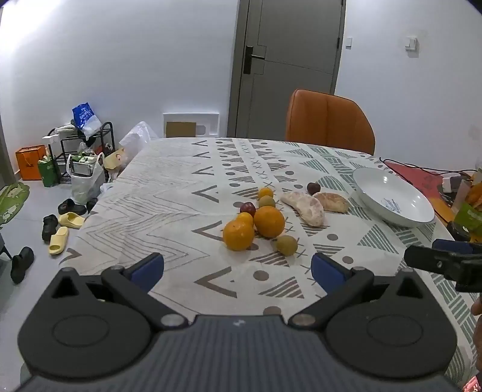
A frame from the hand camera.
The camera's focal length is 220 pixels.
which of the white bowl and the small yellow orange @ 245,216 does the camera see from farther away
The white bowl
Tell me how wide the large orange @ 268,218 is. (in centimeters)
Approx. 4.0 centimetres
Could you estimate how far the large orange @ 268,218 is from the camera? (in centimeters)
Approx. 28.6 centimetres
